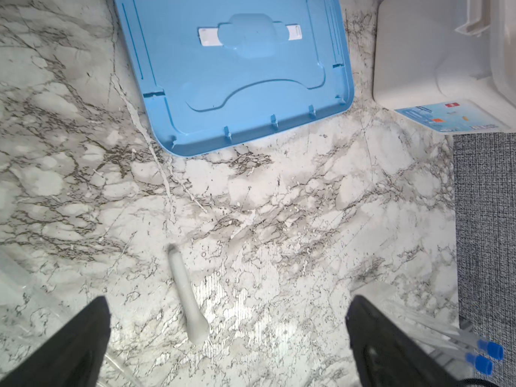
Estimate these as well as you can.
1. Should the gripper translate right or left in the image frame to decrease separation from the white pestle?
left
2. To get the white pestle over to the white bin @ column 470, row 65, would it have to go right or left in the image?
right
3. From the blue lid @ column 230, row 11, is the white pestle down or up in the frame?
down
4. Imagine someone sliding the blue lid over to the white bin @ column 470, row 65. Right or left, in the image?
right
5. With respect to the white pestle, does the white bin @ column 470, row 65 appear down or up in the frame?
up
